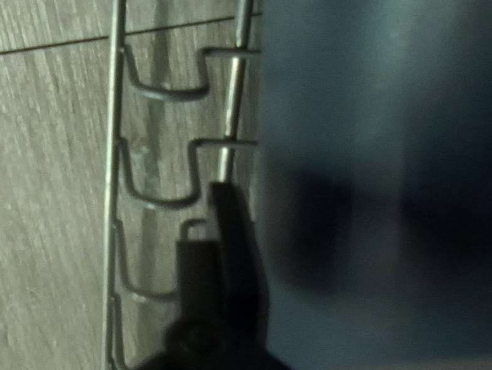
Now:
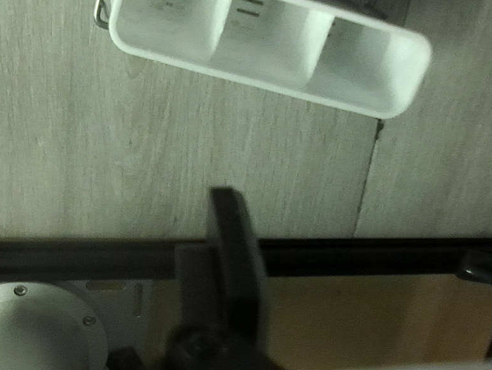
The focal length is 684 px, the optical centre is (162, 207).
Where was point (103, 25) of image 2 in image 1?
out of view
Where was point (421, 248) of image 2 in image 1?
out of view
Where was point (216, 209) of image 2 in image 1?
on the gripper
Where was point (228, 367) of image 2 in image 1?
on the gripper
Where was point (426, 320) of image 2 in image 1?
out of view
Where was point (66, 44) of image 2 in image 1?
out of view
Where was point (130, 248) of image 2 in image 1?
out of view
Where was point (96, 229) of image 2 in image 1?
out of view
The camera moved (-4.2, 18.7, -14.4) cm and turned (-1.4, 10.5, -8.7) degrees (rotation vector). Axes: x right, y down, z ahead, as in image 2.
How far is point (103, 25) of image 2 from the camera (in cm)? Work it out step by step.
In image 1: out of view, so can't triangulate
Estimated depth ≈ 40.7 cm
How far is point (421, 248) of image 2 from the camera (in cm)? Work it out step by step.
In image 1: out of view, so can't triangulate
Estimated depth ≈ 51.0 cm
